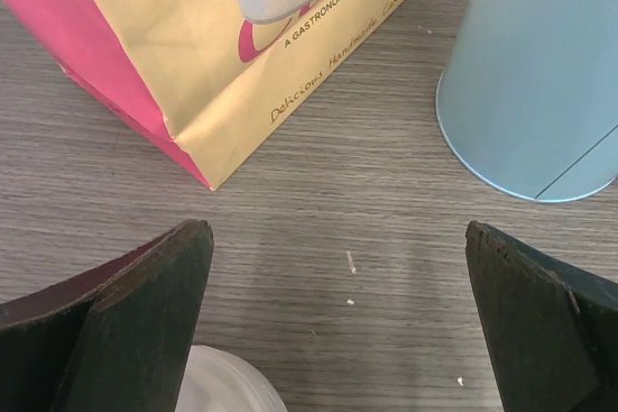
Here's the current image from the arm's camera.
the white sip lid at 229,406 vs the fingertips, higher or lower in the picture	lower
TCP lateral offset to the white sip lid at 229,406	left by 3.4 centimeters
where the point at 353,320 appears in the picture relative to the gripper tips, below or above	below
